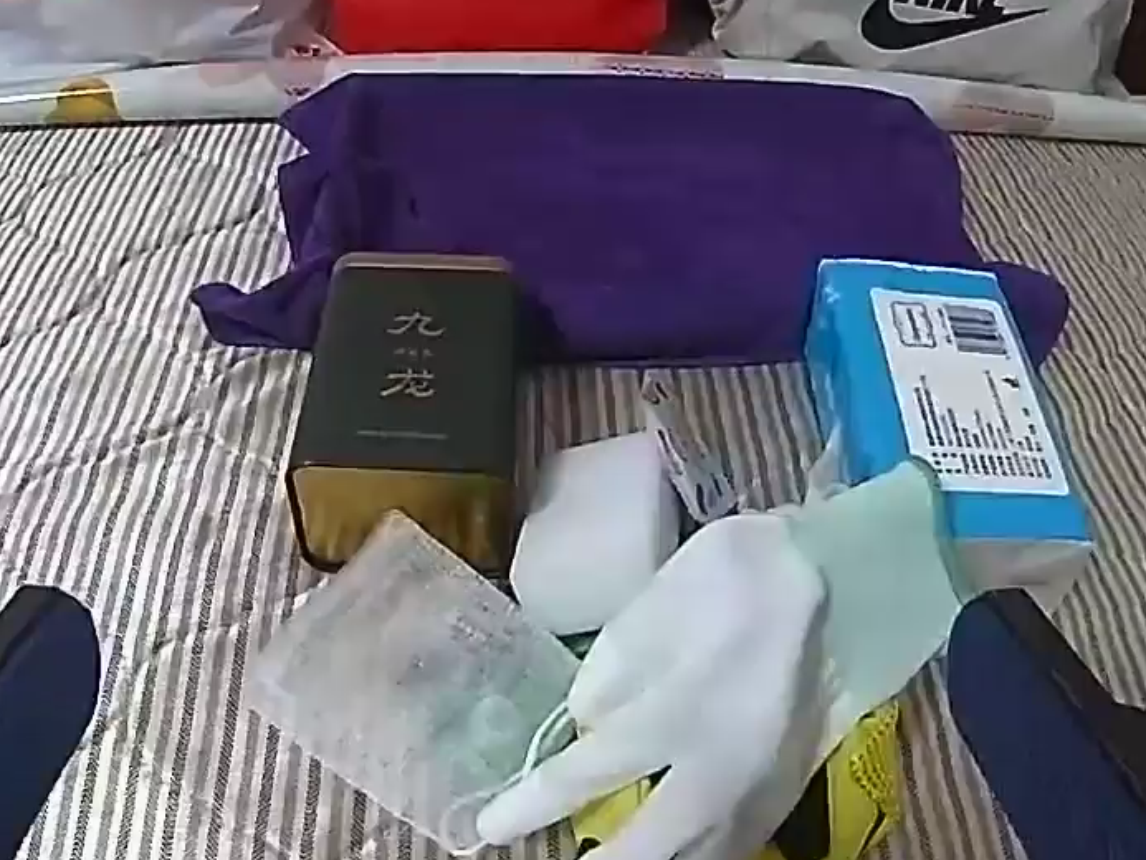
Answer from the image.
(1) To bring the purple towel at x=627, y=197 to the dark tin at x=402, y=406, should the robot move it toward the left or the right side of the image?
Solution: left
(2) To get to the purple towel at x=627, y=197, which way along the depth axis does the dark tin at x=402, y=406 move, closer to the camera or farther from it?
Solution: farther
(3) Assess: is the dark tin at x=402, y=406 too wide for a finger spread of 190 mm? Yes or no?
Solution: No
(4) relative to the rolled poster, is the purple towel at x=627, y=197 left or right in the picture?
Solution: left
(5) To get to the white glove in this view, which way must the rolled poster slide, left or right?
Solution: left
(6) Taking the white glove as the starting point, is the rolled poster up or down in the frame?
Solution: up
